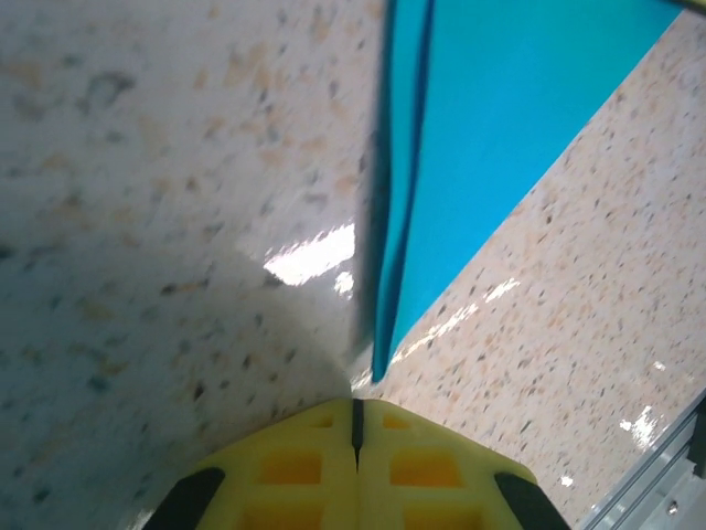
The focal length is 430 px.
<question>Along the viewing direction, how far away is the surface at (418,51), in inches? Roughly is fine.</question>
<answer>3</answer>
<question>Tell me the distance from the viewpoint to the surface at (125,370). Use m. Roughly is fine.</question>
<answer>0.07</answer>
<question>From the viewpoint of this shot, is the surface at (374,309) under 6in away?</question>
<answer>yes</answer>
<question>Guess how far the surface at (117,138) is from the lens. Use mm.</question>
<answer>56</answer>
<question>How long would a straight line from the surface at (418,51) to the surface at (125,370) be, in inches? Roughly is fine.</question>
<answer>3</answer>
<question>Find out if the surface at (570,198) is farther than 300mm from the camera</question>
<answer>no</answer>
